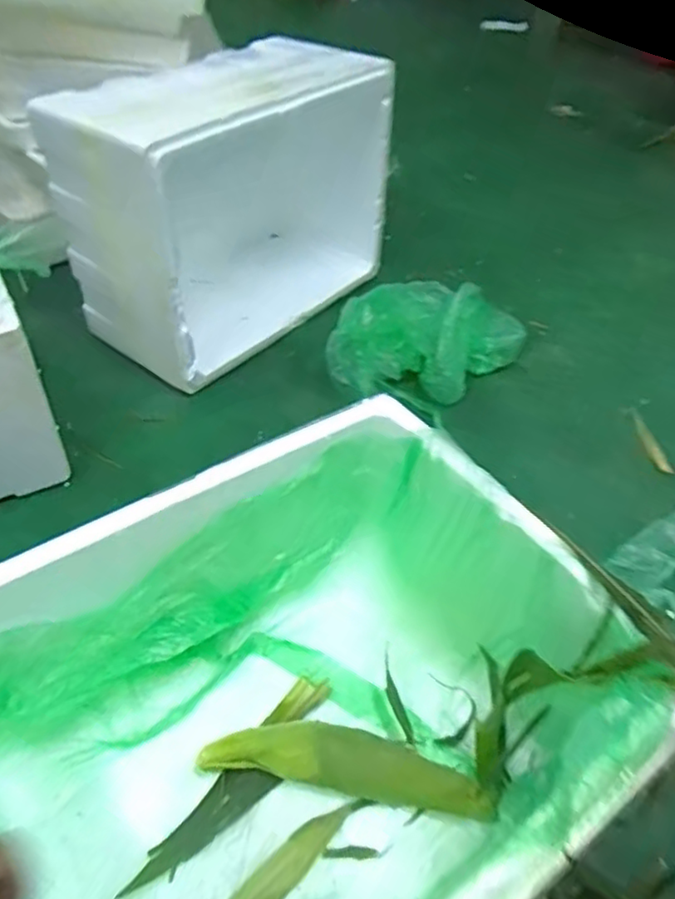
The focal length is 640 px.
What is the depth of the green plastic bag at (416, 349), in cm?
121.1
